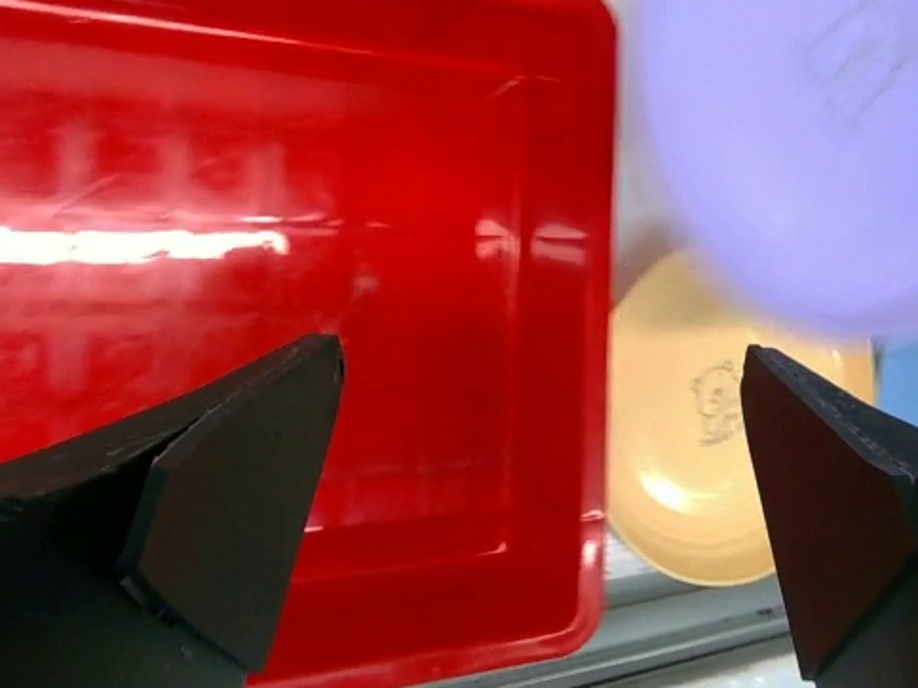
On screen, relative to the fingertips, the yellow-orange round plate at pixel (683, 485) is lower.
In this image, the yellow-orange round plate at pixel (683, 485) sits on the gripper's right.
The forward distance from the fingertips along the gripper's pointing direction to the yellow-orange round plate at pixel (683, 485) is 0.099 m.
